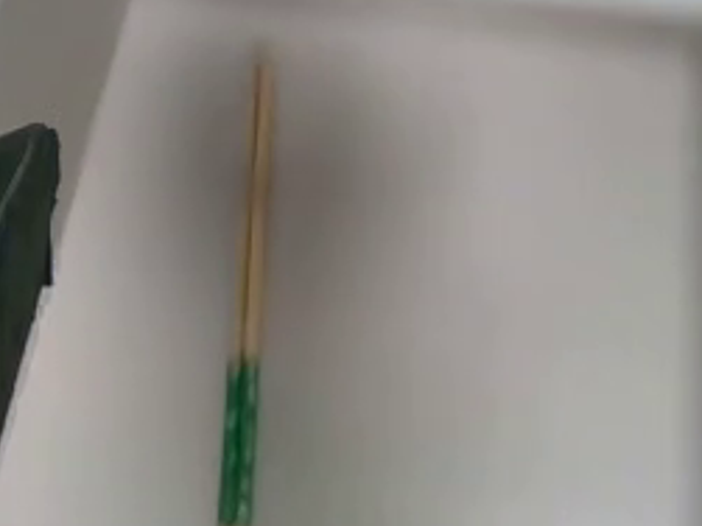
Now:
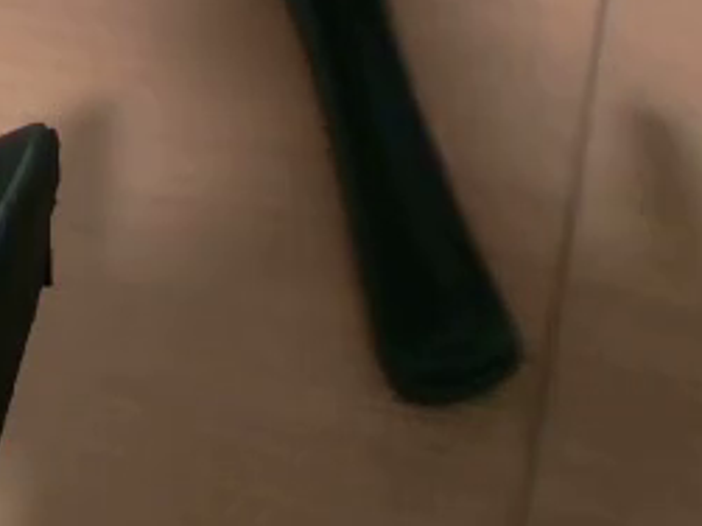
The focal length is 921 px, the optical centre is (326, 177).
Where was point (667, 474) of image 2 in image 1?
out of view
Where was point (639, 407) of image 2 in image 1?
out of view
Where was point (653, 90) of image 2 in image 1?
out of view
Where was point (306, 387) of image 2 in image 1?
out of view
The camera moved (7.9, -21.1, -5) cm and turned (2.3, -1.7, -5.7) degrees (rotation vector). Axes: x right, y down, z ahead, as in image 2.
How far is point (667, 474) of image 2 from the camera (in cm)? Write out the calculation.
Match in image 1: out of view, so can't triangulate
Depth by eye ≈ 15.0 cm
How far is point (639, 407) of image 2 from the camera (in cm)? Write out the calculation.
Match in image 1: out of view, so can't triangulate
Depth by eye ≈ 15.3 cm
